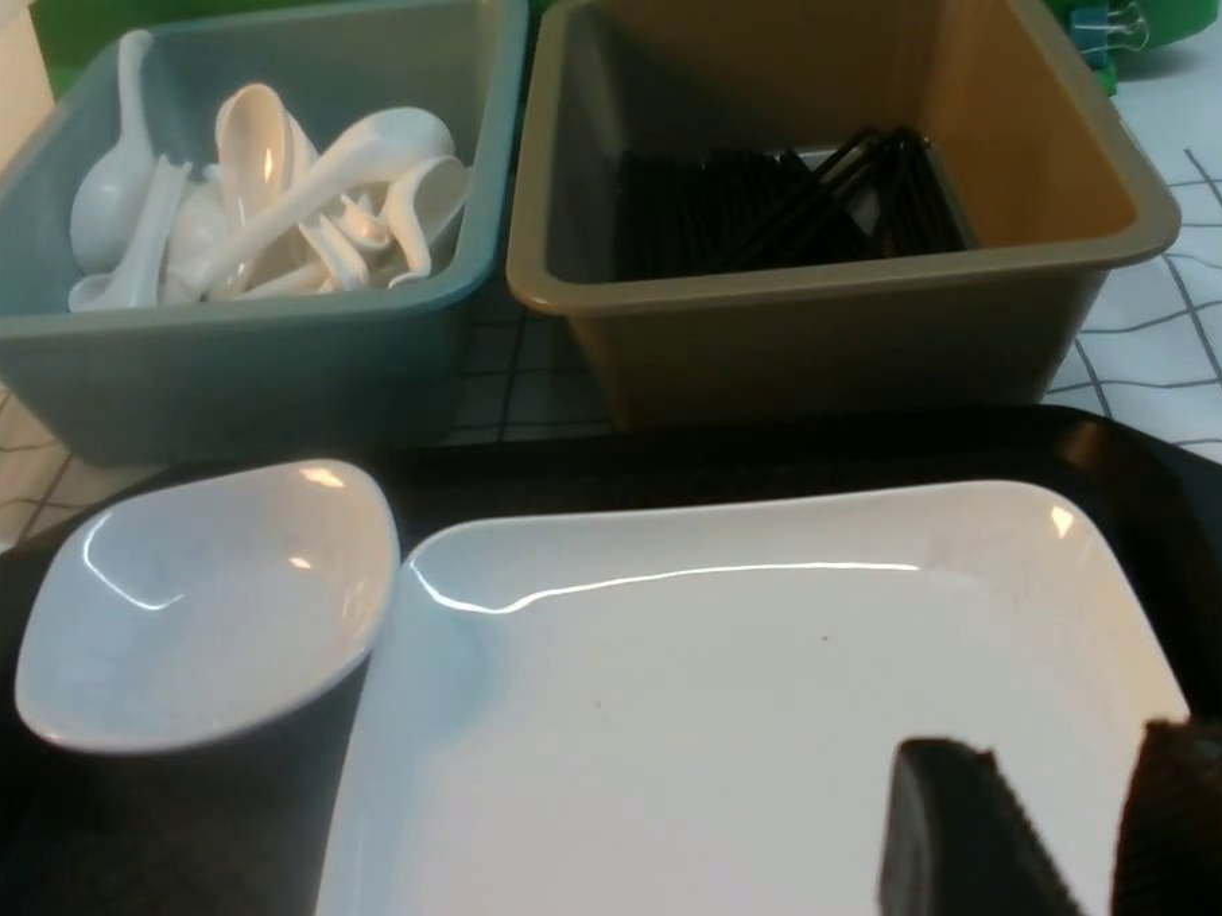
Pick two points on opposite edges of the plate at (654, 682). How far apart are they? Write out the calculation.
Physical size ≈ 25.4 cm
Edges: (344, 771), (1183, 703)
Apparent size = sqrt((1183 - 344)^2 + (771 - 703)^2) = 842 px
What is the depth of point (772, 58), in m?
0.673
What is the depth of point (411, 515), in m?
0.491
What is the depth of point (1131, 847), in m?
0.106
